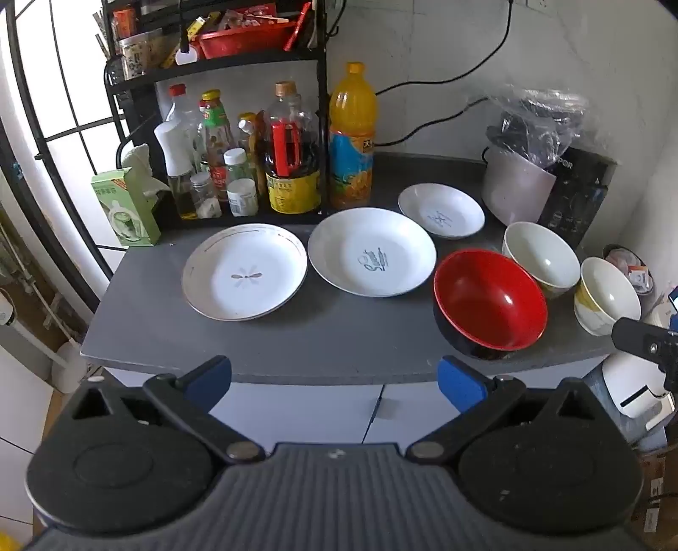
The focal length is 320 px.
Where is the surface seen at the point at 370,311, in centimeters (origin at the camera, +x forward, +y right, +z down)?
(46.4, 5.2, 4.2)

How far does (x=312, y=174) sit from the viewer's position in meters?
0.529

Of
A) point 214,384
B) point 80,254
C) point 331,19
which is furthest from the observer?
point 80,254

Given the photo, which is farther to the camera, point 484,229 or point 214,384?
point 484,229

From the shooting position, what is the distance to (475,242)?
56.8cm

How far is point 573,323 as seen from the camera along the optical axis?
0.439 m

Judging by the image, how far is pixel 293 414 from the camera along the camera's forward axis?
1.826 ft

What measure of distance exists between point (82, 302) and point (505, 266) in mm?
1688

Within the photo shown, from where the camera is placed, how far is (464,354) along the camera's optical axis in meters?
0.414

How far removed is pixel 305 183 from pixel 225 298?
0.241m

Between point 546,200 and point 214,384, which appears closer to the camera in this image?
point 214,384

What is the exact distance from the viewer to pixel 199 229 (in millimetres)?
590

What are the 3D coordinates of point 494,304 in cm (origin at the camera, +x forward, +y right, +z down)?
(44.5, 24.8, 3.3)

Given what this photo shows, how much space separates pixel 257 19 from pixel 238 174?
29.0 cm

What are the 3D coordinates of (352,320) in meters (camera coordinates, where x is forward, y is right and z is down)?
(0.454, 0.025, 0.054)

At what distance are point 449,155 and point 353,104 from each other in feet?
1.174

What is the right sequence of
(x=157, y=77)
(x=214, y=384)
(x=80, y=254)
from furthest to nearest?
(x=80, y=254) → (x=157, y=77) → (x=214, y=384)

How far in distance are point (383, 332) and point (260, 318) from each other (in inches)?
7.15

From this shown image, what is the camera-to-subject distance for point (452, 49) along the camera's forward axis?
49.2 cm

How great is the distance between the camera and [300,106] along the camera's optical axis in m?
0.464

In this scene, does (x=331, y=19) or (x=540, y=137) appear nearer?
(x=540, y=137)

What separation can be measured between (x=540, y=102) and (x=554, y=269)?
1.020 feet

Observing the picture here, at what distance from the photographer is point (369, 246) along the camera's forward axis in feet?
1.793
